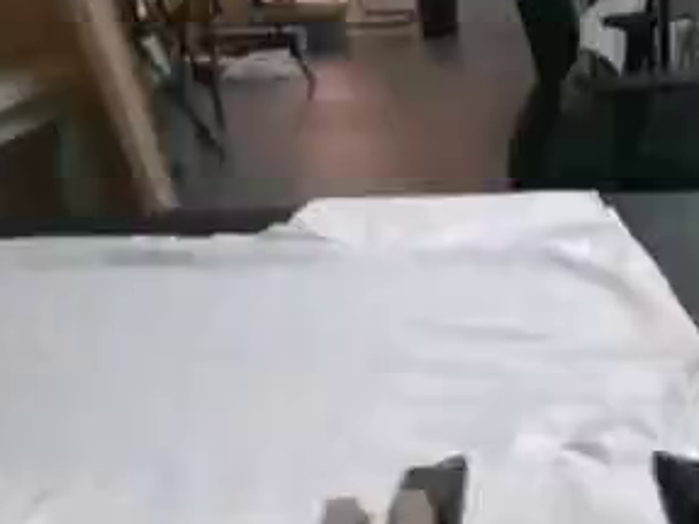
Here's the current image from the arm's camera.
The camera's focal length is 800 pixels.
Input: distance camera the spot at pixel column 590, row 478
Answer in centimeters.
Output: 26.9 centimeters
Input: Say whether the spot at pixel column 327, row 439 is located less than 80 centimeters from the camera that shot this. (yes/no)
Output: Yes
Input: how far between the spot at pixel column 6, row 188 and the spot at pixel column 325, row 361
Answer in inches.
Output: 36.8 inches
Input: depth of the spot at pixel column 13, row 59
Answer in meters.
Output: 1.440 meters
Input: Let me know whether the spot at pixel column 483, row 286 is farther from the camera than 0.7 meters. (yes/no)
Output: No
